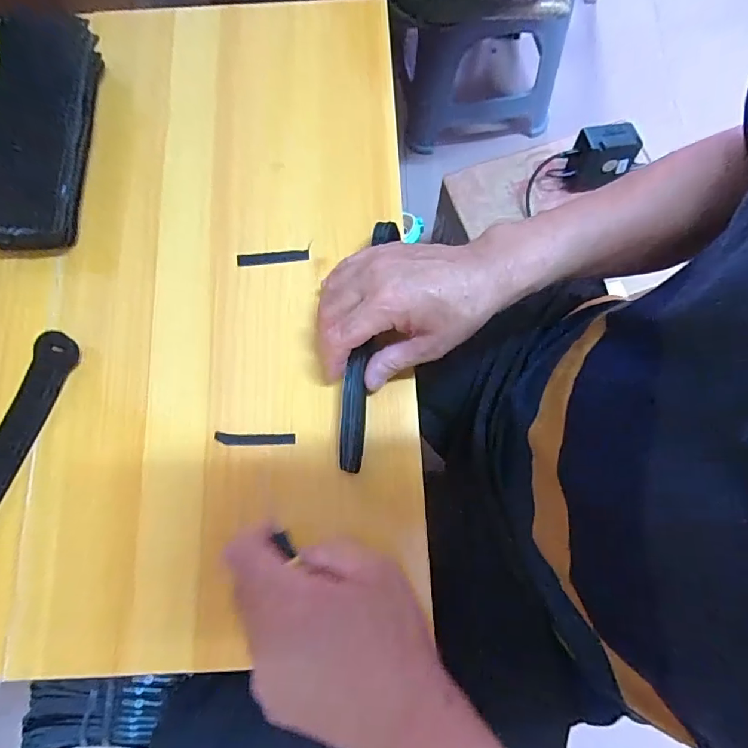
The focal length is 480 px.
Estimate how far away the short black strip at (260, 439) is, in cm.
36.9
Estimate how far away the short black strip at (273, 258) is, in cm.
41.1
